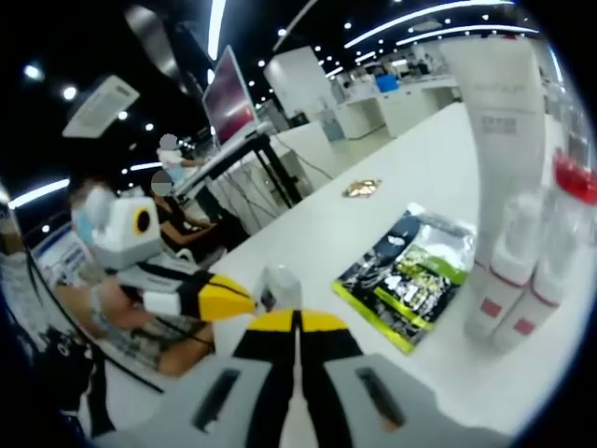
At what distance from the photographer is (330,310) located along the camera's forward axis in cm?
18.7

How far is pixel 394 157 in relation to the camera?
0.397m

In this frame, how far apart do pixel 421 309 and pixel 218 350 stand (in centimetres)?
23.7

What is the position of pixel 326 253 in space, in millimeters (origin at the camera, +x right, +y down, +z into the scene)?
(38, 41, 260)

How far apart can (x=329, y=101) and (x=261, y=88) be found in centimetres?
186.3

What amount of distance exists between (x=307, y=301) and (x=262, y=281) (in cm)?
8.1

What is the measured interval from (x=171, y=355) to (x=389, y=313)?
1.653 ft

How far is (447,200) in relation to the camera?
8.45 inches

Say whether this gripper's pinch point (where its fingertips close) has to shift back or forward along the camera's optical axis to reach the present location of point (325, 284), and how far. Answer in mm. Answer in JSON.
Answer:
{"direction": "forward", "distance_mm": 92}

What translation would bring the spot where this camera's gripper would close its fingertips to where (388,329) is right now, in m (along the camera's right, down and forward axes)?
(0.067, 0.038, 0.011)

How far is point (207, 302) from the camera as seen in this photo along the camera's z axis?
0.134 metres

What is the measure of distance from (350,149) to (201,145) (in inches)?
131.27

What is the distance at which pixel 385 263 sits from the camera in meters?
0.193

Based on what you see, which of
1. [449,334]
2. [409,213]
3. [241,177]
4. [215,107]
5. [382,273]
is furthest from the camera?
[241,177]

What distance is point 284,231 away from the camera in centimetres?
36.2

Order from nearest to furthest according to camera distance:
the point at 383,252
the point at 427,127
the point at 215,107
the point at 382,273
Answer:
the point at 382,273
the point at 383,252
the point at 427,127
the point at 215,107

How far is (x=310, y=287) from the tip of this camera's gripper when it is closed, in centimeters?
10.0

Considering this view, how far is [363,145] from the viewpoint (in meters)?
2.865

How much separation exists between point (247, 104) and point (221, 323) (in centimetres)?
44.4

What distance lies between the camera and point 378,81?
2.071 meters

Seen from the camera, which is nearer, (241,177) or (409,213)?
(409,213)

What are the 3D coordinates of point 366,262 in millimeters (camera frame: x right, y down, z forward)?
(76, 45, 210)

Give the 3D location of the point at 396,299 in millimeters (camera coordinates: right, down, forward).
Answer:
(91, 71, 156)

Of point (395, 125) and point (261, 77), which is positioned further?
point (261, 77)

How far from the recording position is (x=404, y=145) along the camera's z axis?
42.5 centimetres

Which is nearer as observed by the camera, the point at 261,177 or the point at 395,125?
the point at 261,177

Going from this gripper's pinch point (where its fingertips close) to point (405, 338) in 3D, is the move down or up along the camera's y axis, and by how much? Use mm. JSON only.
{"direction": "down", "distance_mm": 41}
